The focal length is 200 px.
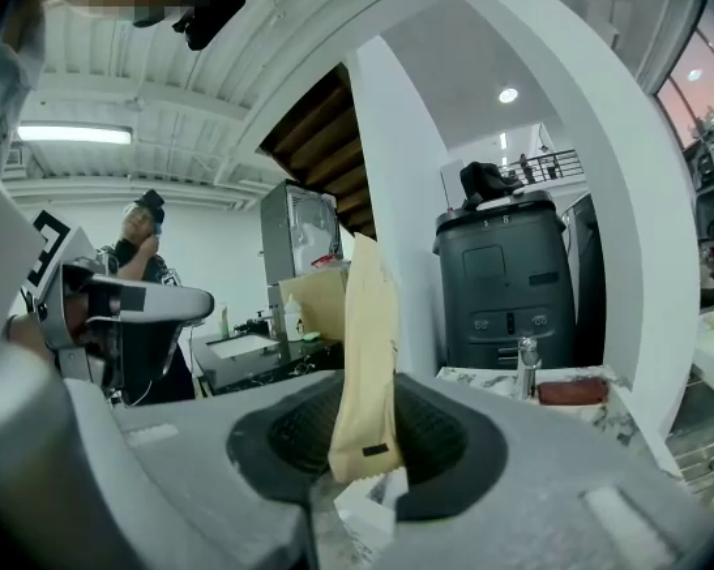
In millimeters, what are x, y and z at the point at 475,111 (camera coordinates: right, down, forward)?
(3080, -4529, 3558)

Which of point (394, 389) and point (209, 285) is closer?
point (394, 389)

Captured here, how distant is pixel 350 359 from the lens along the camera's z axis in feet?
0.350

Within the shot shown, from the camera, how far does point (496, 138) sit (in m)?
3.909

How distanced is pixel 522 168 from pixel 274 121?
6.043m

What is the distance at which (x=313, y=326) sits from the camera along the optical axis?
3.117ft

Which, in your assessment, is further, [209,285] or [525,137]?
[525,137]

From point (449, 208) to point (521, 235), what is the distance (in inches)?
56.88

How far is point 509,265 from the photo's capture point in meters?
0.629

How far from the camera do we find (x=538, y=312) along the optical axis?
0.575m

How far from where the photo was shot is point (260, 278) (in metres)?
3.049

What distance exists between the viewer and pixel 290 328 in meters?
0.903

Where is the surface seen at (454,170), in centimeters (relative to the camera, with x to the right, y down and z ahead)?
(104.1, -122.3, 176.9)

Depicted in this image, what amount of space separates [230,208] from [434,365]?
134.24 inches

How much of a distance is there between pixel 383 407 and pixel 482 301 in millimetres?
786

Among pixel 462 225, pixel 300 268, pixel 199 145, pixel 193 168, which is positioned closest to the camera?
pixel 462 225

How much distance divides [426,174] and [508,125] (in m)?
5.230

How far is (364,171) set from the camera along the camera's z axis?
78.55 inches

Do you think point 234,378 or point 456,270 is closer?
point 234,378

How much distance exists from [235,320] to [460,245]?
3.019 meters

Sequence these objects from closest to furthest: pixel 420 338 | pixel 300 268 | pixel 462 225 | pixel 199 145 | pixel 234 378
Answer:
pixel 234 378 → pixel 462 225 → pixel 420 338 → pixel 300 268 → pixel 199 145

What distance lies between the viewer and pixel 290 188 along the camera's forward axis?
1454mm

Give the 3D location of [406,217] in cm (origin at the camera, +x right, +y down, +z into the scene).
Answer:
(25.6, -35.1, 96.4)
